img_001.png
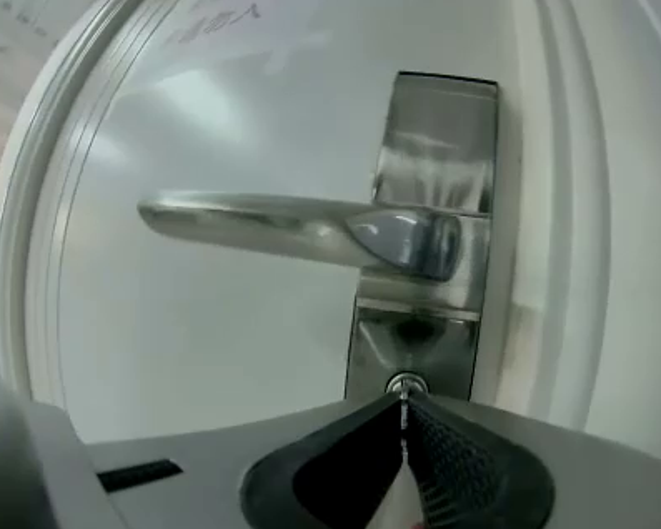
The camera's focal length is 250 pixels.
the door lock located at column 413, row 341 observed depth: 0.11 m.
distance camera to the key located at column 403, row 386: 0.11 m.
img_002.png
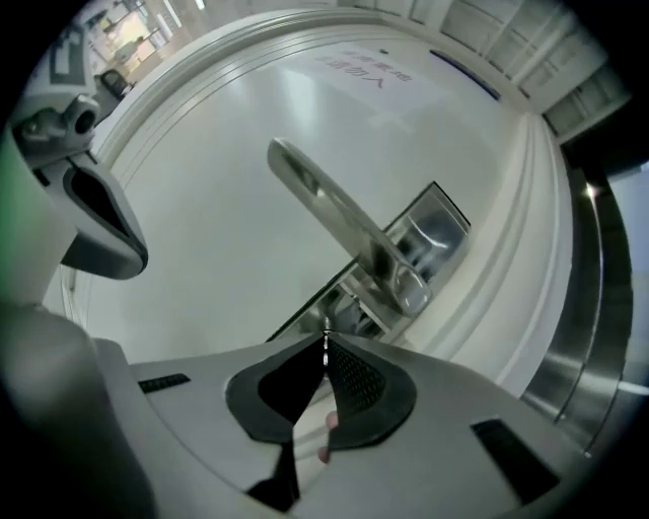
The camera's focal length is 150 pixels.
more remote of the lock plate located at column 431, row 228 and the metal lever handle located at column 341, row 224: The lock plate.
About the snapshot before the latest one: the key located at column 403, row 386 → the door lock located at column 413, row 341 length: 0.02 m.
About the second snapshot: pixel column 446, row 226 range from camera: 0.13 m.
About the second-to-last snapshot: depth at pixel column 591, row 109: 0.07 m.
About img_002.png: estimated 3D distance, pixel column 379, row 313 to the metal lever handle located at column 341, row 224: 0.09 m.
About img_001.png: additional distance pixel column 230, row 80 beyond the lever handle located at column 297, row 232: 0.12 m.
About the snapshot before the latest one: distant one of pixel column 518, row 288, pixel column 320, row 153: Pixel column 320, row 153.
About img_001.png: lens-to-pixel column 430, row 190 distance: 0.12 m.
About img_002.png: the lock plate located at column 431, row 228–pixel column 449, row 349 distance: 0.11 m.
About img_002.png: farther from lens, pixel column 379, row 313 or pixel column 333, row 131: Pixel column 333, row 131.
